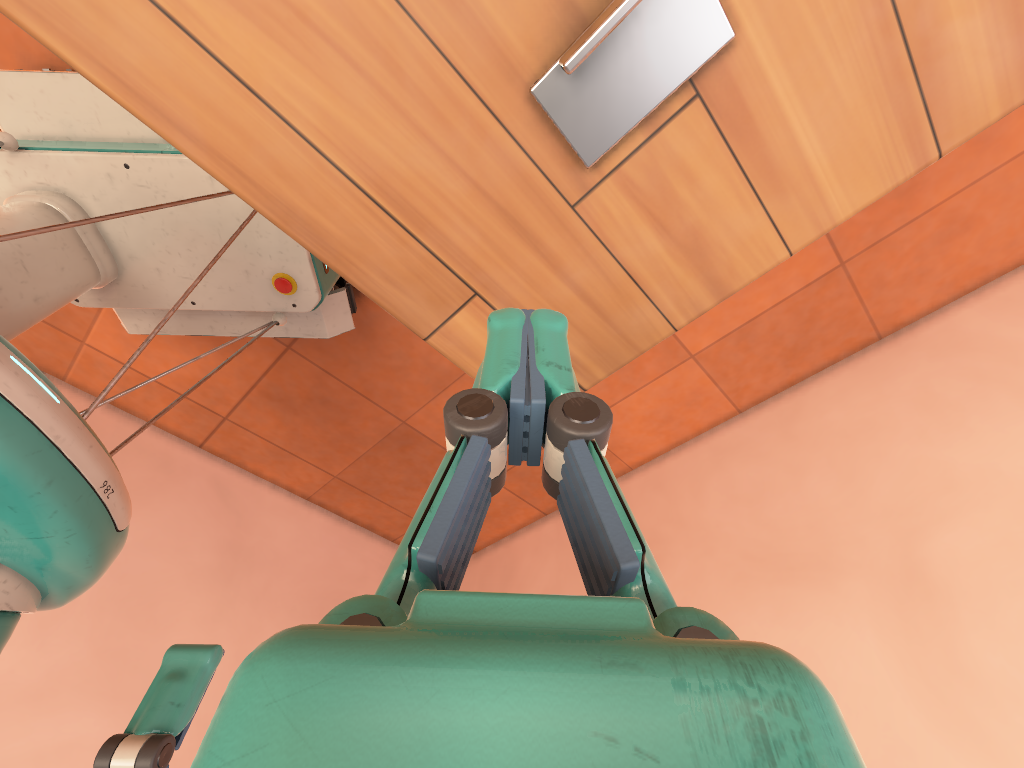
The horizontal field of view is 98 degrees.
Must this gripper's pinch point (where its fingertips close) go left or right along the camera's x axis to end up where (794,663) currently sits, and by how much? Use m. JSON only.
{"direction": "right", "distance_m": 0.028}

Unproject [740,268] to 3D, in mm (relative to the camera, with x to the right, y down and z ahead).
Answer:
(162, -82, 314)

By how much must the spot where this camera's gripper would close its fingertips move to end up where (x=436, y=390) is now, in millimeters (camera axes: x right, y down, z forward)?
(-231, 25, 1198)

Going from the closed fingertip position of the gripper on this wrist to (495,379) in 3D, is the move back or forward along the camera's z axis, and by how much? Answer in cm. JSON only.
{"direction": "back", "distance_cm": 2.5}

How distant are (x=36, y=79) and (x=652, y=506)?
5.445 ft

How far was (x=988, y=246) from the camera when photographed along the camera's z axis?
1.042 metres

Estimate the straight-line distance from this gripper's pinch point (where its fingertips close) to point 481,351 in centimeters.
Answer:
22.8

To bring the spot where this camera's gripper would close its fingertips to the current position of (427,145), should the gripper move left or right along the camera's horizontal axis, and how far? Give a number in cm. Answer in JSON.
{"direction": "left", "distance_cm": 5.5}

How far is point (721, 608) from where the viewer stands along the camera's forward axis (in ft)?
3.628

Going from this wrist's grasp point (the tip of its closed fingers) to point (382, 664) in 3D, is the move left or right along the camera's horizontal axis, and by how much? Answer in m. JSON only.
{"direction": "left", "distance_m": 0.019}

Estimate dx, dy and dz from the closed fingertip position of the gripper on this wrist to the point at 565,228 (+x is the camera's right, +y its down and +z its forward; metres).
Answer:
(0.031, -0.098, 0.161)

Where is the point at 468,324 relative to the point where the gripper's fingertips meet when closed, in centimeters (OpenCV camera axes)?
(-3.8, -4.0, 20.9)

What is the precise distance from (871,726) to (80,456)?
4.186 feet

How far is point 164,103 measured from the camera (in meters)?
0.253

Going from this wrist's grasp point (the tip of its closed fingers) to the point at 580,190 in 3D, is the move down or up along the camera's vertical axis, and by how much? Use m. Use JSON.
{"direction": "up", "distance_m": 0.117}

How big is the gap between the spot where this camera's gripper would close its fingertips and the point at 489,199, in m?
0.188

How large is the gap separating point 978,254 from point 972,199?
0.522 ft

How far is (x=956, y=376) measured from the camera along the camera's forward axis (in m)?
1.036

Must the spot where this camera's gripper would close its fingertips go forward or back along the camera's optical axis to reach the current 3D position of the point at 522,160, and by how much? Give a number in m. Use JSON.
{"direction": "forward", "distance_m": 0.134}

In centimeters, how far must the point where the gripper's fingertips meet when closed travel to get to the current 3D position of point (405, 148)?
20.0
